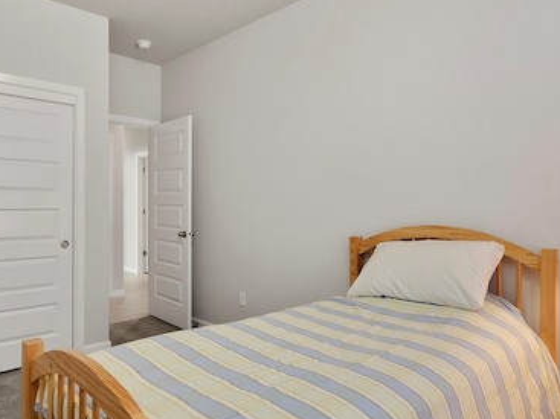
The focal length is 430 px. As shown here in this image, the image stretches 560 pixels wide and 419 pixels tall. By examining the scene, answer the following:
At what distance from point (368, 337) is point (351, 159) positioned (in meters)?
1.46

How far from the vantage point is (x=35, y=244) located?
9.76ft

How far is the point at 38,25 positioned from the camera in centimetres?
296

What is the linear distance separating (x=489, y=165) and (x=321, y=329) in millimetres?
1285

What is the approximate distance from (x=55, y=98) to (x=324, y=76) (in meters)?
1.98

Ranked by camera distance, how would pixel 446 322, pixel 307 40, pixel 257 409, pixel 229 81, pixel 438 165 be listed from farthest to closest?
pixel 229 81, pixel 307 40, pixel 438 165, pixel 446 322, pixel 257 409

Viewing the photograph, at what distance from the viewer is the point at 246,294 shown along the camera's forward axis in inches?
143

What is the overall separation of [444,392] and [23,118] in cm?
307

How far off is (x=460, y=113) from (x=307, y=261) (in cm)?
142

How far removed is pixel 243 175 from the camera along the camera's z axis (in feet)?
12.1

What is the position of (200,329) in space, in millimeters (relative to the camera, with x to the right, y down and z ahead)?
(-343, 510, 1780)

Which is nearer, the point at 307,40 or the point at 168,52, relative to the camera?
the point at 307,40

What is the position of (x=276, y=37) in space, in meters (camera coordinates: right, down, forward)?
(-0.04, -1.35, 3.37)

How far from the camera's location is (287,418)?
3.54 feet

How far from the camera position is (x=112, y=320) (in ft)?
14.0

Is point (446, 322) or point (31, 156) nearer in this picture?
point (446, 322)

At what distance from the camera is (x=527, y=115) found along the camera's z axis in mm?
2257

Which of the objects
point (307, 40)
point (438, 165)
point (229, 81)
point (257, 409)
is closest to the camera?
point (257, 409)

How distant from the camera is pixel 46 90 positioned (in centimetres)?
300

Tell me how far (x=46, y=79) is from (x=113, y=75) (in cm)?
112

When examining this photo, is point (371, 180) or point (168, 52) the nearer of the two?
point (371, 180)

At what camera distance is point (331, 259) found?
3.07 metres

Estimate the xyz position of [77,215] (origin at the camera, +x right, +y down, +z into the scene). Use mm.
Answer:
(-1582, 47, 3168)
